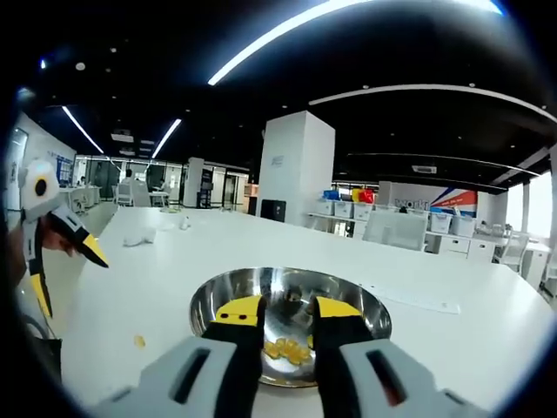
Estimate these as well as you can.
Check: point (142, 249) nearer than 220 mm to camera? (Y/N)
N
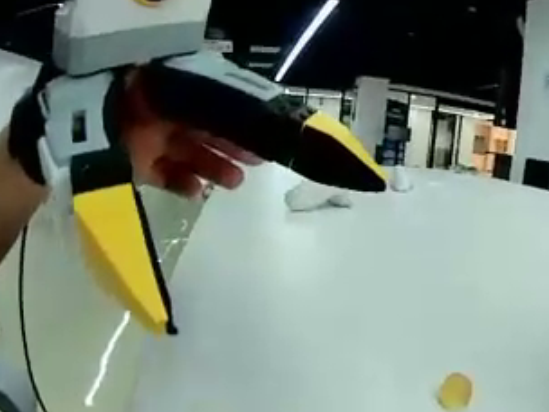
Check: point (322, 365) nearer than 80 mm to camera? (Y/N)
N
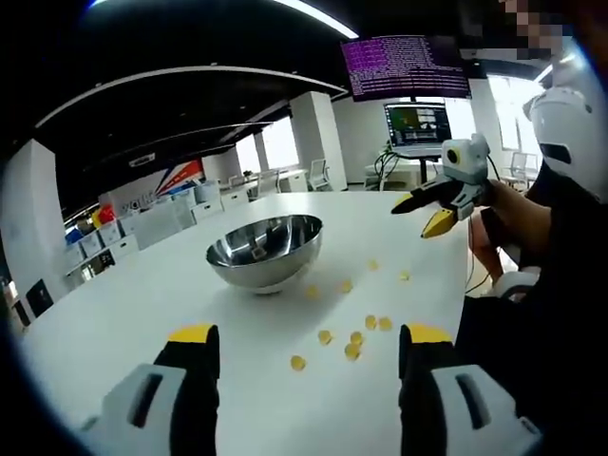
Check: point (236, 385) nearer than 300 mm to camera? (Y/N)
Y
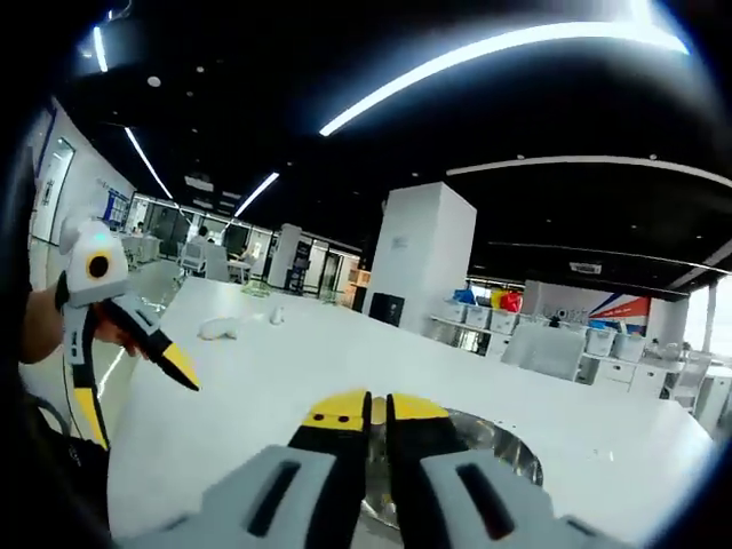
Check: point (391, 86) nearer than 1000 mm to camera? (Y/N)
N
